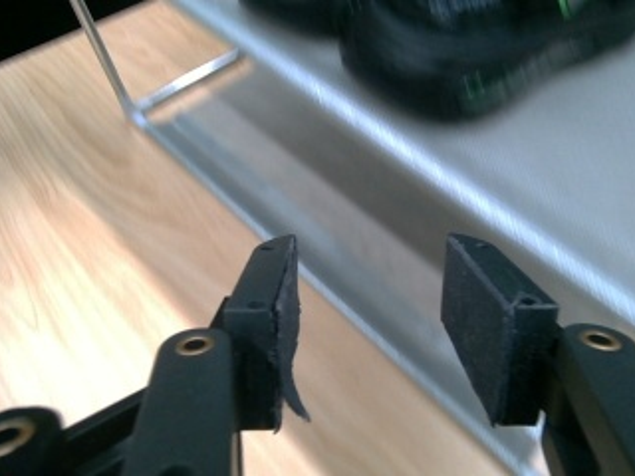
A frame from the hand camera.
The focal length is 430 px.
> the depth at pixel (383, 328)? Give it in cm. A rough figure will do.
32 cm.
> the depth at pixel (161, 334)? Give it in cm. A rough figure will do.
32 cm.
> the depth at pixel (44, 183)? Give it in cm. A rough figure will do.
40 cm.
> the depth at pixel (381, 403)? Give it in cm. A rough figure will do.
29 cm.
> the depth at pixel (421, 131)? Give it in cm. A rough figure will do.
16 cm.
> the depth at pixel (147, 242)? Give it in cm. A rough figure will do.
36 cm.
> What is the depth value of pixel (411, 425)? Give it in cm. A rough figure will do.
28 cm.
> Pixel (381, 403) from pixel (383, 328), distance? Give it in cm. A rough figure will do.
5 cm.
